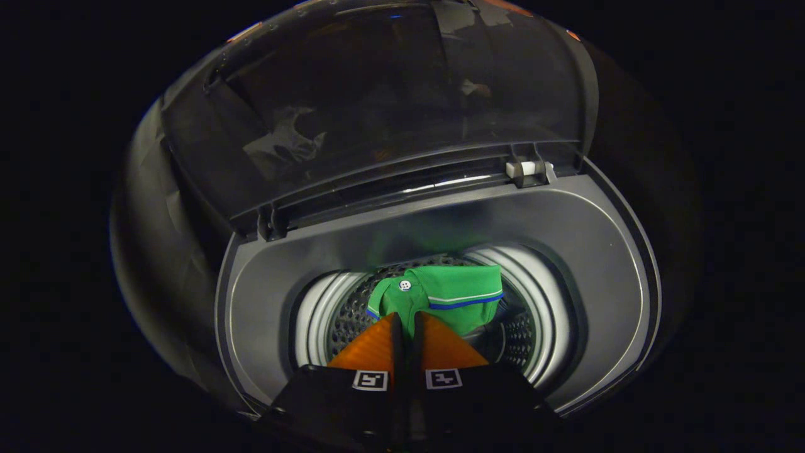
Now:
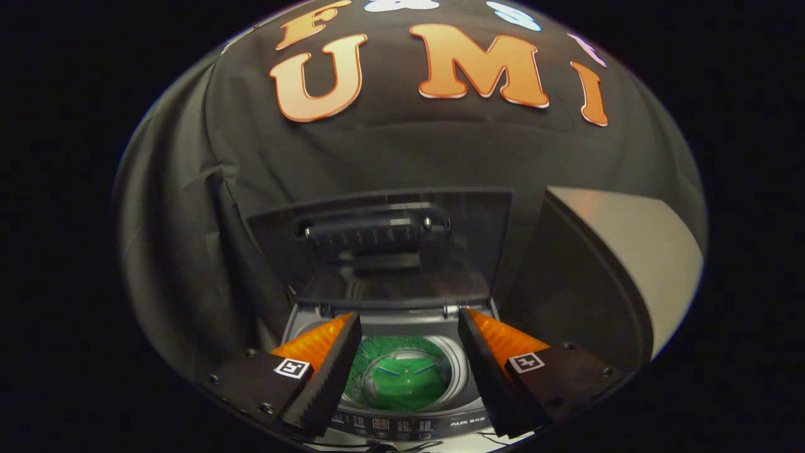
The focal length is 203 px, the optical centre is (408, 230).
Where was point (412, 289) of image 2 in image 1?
[428, 120]
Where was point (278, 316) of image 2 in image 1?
hidden
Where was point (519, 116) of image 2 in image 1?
out of view
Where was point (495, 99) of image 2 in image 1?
out of view
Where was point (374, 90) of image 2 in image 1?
out of view
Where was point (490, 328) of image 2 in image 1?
on the gripper
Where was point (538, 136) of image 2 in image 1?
out of view
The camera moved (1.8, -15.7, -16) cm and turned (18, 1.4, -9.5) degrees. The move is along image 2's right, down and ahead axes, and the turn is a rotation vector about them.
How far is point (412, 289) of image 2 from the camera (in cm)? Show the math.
Same point in image 1: (428, 120)
Lens distortion: too large to triangulate
Depth by eye ≈ 31.7 cm
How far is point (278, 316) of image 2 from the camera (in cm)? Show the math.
Same point in image 1: hidden, so can't triangulate
Depth by eye ≈ 73.4 cm
